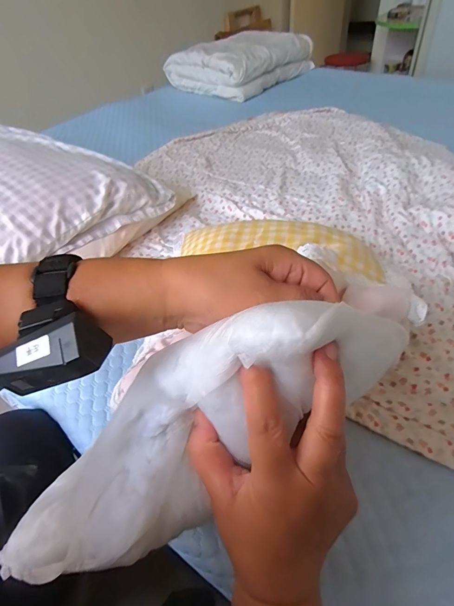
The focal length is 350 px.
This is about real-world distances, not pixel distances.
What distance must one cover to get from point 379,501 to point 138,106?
1.45 metres

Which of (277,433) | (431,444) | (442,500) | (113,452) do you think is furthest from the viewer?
(431,444)

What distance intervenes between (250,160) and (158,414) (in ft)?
2.90

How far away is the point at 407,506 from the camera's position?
1.148 ft

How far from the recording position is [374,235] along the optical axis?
678 mm

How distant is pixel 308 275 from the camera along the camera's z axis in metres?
0.25

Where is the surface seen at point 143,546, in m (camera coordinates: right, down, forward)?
(-0.057, 0.167, 0.242)

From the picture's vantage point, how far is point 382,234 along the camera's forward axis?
2.221ft

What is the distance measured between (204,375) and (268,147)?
0.97 metres

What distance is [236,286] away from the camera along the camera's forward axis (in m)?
0.22

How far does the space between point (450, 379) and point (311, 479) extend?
348 mm

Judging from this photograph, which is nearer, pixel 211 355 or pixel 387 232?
pixel 211 355

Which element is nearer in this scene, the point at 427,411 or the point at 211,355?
the point at 211,355

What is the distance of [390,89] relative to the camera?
1.49m

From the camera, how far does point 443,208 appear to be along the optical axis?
65.9 cm

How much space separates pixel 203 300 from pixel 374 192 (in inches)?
26.38

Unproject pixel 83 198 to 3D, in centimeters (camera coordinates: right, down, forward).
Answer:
(-24.9, -18.2, 61.3)

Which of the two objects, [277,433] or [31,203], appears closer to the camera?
[277,433]

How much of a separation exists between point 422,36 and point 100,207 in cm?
225.3

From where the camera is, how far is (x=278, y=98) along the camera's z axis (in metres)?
1.51

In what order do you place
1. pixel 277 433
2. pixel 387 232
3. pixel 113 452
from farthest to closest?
1. pixel 387 232
2. pixel 113 452
3. pixel 277 433

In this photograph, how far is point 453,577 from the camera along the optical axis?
30.5 centimetres

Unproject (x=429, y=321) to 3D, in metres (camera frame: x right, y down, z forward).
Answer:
(0.296, 0.027, 0.516)
